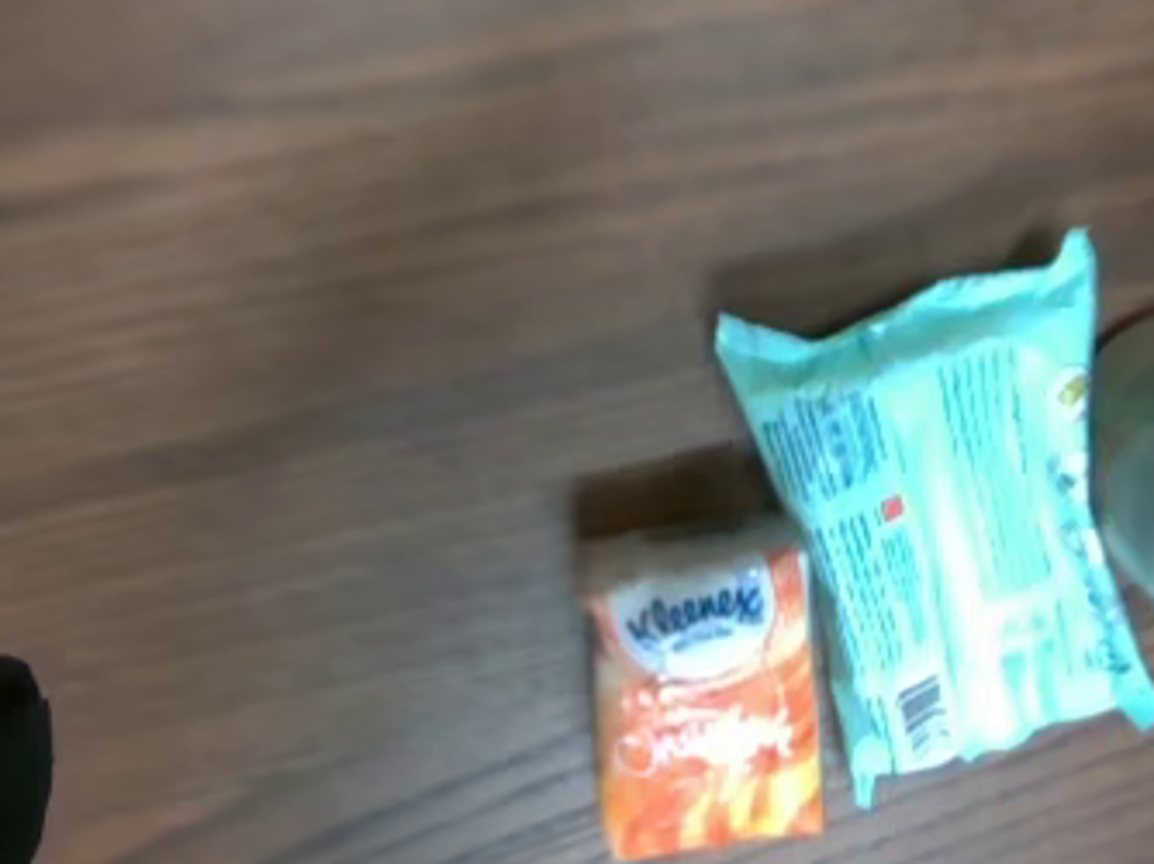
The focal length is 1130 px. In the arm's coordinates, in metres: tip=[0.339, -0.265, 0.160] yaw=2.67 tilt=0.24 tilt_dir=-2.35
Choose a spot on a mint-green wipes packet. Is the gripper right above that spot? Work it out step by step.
Mint-green wipes packet: pixel (913, 412)
Spot straight below the gripper: (563, 313)
Gap right in the image ≈ 0.073 m
Gap up in the image ≈ -0.016 m
Image right, in the arm's axes = (cos(yaw), sin(yaw)) = (cos(2.67), sin(2.67)) = (-0.891, 0.454)
Image up, in the arm's axes = (-sin(yaw), cos(yaw)) = (-0.454, -0.891)
Move = gap right × image right + gap up × image up = 0.073 × (-0.891, 0.454) + (-0.016) × (-0.454, -0.891) = (-0.058, 0.047) m
Target = tip + move = (0.339, -0.265) + (-0.058, 0.047) = (0.281, -0.218) m
Length of the move = √((-0.058)² + 0.047²) = 0.075 m
Lined up (within 0.02 m)? 0.075 ≥ 0.02, so no
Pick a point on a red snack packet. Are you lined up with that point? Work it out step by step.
Red snack packet: pixel (699, 603)
Spot straight below the gripper: (563, 313)
Gap right in the image ≈ 0.029 m
Gap up in the image ≈ -0.059 m
Image right, in the arm's axes = (cos(yaw), sin(yaw)) = (cos(2.67), sin(2.67)) = (-0.891, 0.454)
Image up, in the arm's axes = (-sin(yaw), cos(yaw)) = (-0.454, -0.891)
Move = gap right × image right + gap up × image up = 0.029 × (-0.891, 0.454) + (-0.059) × (-0.454, -0.891) = (0.001, 0.066) m
Target = tip + move = (0.339, -0.265) + (0.001, 0.066) = (0.340, -0.199) m
Length of the move = √(0.001² + 0.066²) = 0.066 m
Lined up (within 0.02 m)? 0.066 ≥ 0.02, so no
